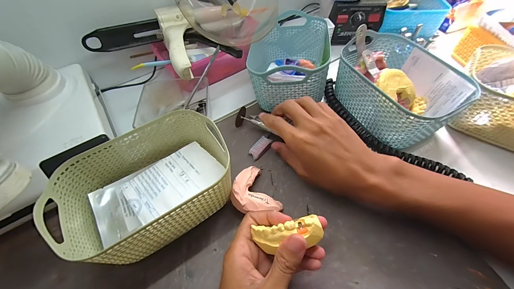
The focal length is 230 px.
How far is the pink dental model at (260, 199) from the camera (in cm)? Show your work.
Edges: (231, 203), (281, 203)
Actual size ≈ 6.1 cm
Apparent size = 281 − 231 = 50 px
Distance = focal length × actual size / apparent size = 230 × 6.1 / 50 = 28.1 cm
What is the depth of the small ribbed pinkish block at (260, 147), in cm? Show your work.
Edges: (253, 158), (271, 139)
Actual size ≈ 3.9 cm
Apparent size = √((271 − 253)² + (158 − 139)²) = 26 px
Distance = focal length × actual size / apparent size = 230 × 3.9 / 26 = 34.5 cm
